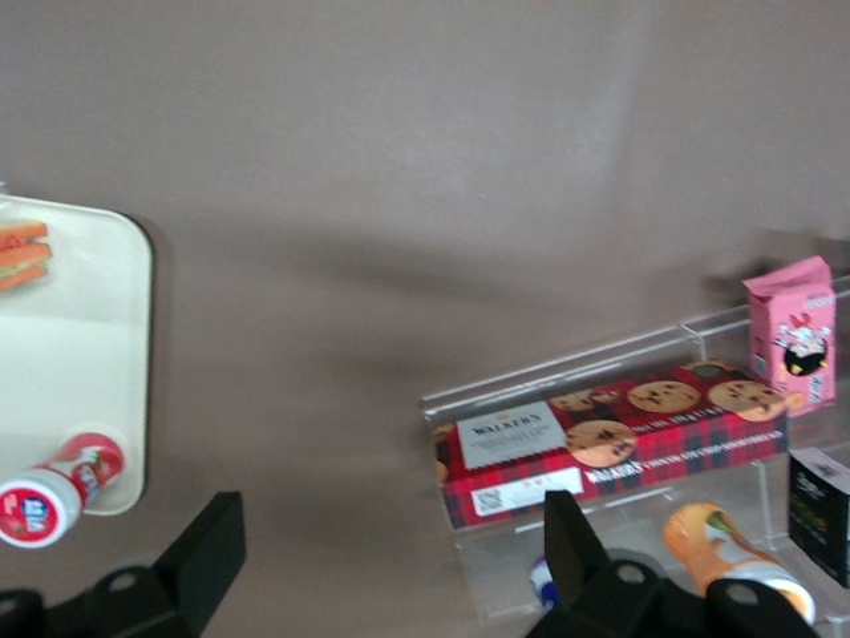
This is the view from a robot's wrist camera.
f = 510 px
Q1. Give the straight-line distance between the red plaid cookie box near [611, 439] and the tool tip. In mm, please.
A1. 229 millimetres

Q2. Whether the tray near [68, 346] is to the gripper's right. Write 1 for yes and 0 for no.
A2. 0

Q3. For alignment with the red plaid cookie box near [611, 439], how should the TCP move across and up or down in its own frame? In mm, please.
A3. 129 millimetres to the right, 50 millimetres down

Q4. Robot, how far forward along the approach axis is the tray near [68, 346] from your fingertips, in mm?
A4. 268 millimetres

